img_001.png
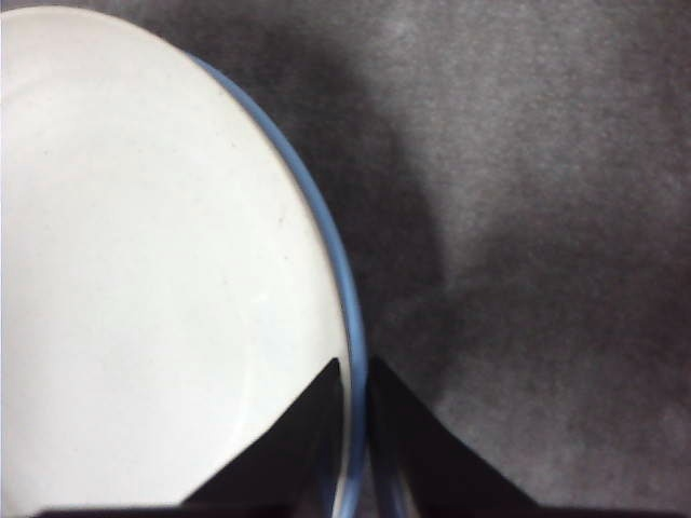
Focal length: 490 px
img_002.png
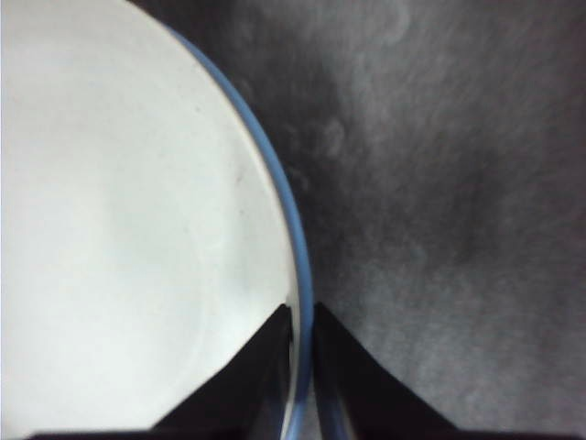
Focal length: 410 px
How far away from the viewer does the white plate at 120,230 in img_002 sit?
Depth: 168 millimetres.
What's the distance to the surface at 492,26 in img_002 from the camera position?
The surface at 492,26 in img_002 sits about 136 millimetres away.
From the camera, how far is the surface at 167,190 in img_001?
Depth: 156 millimetres.
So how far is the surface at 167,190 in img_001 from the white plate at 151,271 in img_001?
Looks like 27 millimetres.
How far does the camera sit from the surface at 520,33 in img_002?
The depth is 134 millimetres.
